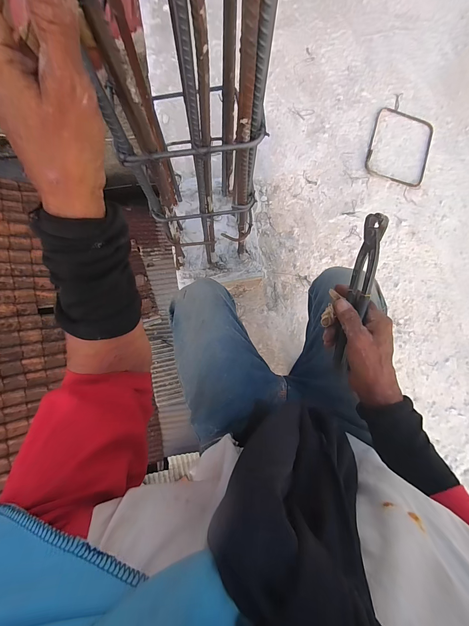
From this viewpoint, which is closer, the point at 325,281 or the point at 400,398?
the point at 400,398

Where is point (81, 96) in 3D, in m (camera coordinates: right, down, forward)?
(-0.091, -0.129, 0.167)

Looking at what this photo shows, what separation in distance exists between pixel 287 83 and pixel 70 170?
98.7cm

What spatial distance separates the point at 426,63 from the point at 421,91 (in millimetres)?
104

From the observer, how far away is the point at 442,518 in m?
0.20

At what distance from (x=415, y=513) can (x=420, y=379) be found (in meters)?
0.73

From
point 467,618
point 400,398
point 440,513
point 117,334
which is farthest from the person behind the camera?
point 400,398

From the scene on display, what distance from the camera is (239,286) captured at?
81.7cm

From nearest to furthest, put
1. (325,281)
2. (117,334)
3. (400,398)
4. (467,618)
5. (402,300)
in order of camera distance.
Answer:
(467,618) < (117,334) < (400,398) < (325,281) < (402,300)

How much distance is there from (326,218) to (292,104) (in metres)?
0.38

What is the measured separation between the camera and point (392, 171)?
2.841ft

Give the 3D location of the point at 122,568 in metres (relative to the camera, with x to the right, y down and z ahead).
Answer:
(-0.061, 0.139, 0.154)

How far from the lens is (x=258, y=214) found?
0.83 meters

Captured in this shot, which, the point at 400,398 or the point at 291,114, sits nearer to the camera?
the point at 400,398

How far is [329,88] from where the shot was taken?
89.3 cm

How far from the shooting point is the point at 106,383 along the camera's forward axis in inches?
11.52

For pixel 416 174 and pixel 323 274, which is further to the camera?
pixel 416 174

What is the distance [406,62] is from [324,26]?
292mm

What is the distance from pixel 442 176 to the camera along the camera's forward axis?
34.57 inches

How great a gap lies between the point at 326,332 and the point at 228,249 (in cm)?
43.5

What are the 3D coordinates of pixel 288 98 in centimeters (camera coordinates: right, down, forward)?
(16.9, -67.0, 87.9)

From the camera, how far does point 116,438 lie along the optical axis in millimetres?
255

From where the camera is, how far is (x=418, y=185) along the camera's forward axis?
86.7 cm
